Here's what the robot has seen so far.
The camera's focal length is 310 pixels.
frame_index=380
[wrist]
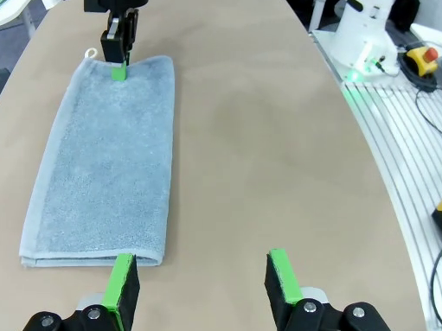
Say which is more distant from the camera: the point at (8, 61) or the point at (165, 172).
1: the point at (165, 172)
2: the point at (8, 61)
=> 2
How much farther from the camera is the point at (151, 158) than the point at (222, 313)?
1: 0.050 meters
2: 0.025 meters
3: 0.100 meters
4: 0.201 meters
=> 3
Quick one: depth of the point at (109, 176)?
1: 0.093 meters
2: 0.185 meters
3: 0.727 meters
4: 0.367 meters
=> 4
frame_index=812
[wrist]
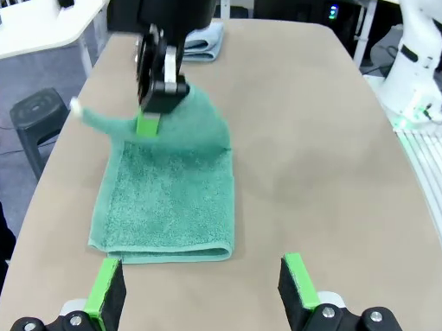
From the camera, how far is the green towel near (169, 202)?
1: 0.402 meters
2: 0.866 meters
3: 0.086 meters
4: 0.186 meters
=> 1
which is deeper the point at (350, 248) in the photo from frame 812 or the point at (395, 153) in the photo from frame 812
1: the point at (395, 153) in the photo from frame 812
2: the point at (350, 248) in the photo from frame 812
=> 1
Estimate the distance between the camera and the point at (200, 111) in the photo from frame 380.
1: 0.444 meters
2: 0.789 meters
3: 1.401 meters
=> 1
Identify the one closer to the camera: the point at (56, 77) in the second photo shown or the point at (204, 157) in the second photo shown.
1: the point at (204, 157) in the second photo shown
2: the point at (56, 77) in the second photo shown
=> 1
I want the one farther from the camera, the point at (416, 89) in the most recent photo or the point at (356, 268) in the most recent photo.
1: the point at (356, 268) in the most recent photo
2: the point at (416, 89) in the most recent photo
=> 2
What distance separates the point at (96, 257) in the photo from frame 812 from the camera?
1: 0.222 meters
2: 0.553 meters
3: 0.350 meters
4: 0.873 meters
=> 3
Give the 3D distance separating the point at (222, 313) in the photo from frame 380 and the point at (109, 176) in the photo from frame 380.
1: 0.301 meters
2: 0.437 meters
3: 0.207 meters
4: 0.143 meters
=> 3
